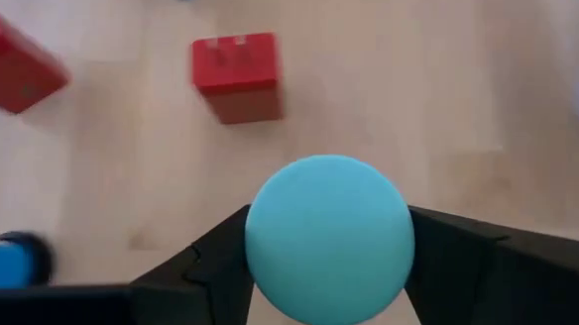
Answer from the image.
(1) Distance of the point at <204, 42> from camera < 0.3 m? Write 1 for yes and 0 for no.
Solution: 1
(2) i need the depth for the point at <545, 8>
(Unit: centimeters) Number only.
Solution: 22.1
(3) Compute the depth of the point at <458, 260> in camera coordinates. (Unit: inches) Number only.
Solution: 2.5
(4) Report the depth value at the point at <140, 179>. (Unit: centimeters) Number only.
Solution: 20.6
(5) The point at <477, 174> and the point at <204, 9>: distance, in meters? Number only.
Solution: 0.219
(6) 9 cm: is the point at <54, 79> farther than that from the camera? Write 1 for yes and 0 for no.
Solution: 1
